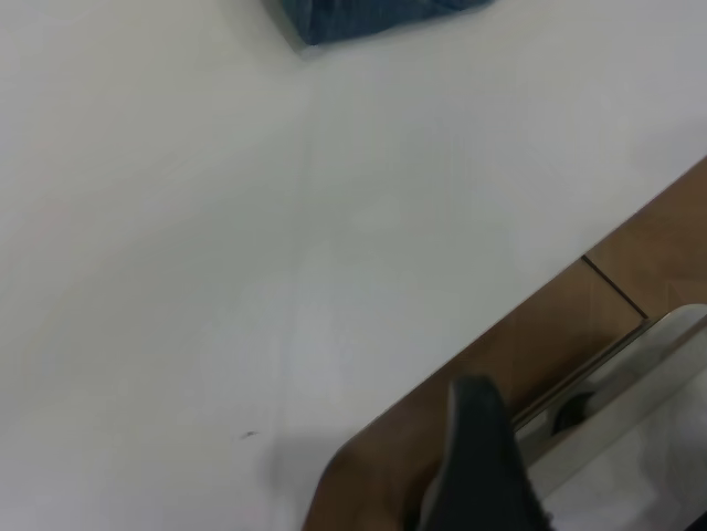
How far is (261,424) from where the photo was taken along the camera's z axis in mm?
377

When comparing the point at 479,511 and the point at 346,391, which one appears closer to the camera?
the point at 479,511

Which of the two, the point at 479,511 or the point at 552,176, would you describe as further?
the point at 552,176

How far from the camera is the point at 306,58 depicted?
412 mm

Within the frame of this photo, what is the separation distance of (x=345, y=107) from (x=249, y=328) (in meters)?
0.144

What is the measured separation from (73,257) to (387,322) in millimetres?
179

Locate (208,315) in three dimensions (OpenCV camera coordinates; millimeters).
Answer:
(-86, 24, 381)

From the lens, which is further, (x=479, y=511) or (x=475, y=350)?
(x=475, y=350)

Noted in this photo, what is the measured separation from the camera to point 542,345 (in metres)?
0.407

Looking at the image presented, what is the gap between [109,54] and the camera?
0.402 meters

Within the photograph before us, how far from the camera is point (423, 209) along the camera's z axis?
40.4cm

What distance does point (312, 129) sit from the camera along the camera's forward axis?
40.5 centimetres

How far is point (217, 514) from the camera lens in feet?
1.210

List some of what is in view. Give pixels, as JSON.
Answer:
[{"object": "pants", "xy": [365, 17]}]

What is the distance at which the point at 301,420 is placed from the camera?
0.379 m

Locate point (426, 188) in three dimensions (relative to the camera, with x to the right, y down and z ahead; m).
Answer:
(0.040, -0.051, 0.406)

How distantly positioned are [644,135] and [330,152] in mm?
198

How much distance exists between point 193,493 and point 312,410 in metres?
0.076
